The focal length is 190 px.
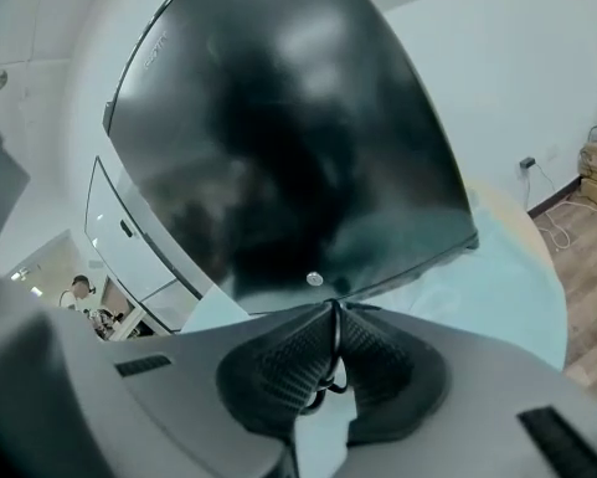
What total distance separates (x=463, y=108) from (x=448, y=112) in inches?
2.65

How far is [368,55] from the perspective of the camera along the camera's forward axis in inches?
3.85

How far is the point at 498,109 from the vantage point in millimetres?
342

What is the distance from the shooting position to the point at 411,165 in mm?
139

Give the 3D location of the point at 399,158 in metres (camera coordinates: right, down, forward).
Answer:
(0.087, -0.070, 0.138)

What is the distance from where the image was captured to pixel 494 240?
6.12 inches

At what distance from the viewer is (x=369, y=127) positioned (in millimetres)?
131

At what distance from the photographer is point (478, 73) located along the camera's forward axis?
300 mm

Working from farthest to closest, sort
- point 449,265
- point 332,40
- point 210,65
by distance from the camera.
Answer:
1. point 449,265
2. point 210,65
3. point 332,40

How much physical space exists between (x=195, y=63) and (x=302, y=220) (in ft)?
0.652

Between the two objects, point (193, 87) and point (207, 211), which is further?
point (207, 211)

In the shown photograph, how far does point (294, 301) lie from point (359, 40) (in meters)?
0.323

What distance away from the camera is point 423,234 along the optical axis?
173mm

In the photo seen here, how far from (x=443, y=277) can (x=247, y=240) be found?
24.8 centimetres

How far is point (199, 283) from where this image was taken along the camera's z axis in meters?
1.603

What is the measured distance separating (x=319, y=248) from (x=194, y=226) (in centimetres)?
18.2

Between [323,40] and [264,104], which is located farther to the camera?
[264,104]

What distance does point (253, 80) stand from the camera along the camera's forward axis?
0.431 feet

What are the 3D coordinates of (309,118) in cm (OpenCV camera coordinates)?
(0.6, -10.2, 14.0)

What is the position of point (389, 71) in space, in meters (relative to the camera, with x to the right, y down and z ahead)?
(0.067, -0.133, 0.100)

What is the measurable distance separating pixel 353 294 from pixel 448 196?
6.84 inches

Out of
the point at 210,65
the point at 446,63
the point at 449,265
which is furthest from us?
the point at 446,63

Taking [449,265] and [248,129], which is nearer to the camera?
[248,129]
